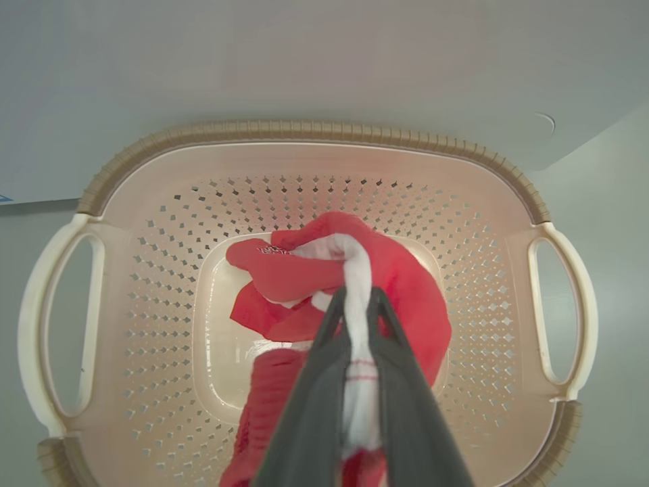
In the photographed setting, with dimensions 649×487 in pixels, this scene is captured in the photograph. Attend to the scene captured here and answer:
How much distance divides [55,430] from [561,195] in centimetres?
45.2

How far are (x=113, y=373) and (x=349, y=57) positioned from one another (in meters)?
0.215

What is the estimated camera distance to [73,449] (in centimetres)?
15.8

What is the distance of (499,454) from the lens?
180mm

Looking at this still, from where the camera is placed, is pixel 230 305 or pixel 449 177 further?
pixel 230 305

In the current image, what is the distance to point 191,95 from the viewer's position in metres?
0.168

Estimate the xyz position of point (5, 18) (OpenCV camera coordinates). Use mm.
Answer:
(-111, -78, 115)

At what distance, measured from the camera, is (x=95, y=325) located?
18.9 centimetres

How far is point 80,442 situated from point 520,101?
31.2cm

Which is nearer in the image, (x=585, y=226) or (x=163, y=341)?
(x=163, y=341)

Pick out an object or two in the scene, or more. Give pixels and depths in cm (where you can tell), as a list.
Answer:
- red garment (416, 298)
- cream basket (499, 270): 20.8 cm

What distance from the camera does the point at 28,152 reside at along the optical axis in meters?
0.198

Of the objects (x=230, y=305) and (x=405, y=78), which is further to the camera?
(x=230, y=305)

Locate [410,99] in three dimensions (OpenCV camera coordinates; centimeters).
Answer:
(5.0, -8.5, 19.0)

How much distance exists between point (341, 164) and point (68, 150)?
0.524ft

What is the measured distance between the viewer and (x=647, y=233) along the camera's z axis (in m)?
0.349

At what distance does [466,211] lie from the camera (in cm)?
21.9

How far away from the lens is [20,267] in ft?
0.926
